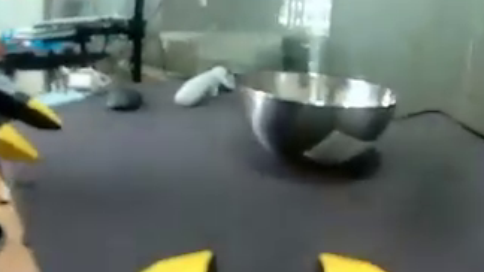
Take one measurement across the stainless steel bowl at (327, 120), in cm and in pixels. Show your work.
Real size ≈ 15.2 cm
Opposite edges: (245, 108), (385, 128)
Apparent size = sqrt((385 - 245)^2 + (128 - 108)^2) = 141 px
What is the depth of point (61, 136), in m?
0.375
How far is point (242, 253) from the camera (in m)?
0.212
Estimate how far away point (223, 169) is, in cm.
34.5
